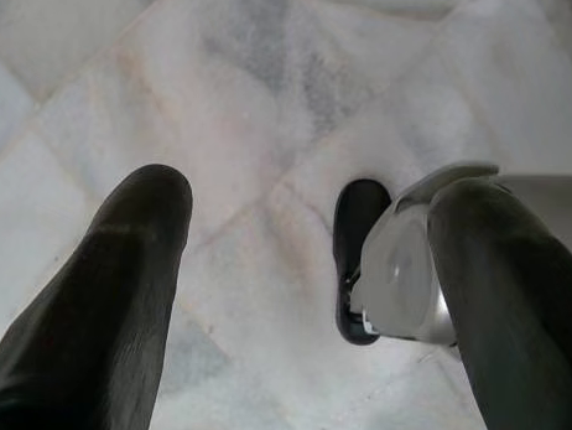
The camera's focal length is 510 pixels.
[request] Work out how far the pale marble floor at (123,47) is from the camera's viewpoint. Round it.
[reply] 62 cm
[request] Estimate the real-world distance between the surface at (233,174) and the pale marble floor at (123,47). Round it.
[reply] 21 cm
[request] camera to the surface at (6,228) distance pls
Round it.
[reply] 65 cm
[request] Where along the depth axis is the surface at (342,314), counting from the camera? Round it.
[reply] 61 cm
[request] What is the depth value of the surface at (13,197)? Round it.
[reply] 64 cm
